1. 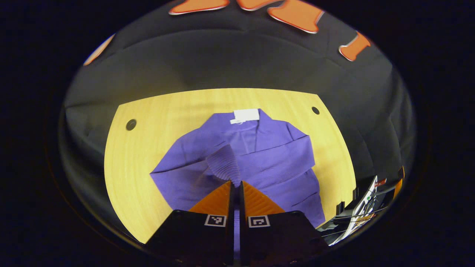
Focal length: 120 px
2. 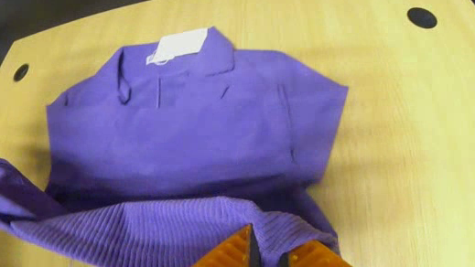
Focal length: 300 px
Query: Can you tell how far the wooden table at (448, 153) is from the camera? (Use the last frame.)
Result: 29.4 centimeters.
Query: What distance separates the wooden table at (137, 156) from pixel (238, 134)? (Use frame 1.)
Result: 39.0 centimeters.
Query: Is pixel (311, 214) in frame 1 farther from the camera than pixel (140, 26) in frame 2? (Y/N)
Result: N.
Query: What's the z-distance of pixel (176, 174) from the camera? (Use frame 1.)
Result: 29.8 centimeters.
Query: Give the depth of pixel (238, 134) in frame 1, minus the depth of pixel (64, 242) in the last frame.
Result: 26.2 centimeters.
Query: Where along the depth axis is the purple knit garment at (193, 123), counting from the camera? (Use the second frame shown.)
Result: 38.3 centimeters.
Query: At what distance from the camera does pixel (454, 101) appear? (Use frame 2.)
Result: 32.2 centimeters.
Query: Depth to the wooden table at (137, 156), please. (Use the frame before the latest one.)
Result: 31.0 centimeters.
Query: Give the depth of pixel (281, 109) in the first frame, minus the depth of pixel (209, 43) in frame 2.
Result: 8.2 centimeters.
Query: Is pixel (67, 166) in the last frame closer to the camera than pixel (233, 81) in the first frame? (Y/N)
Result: Y.
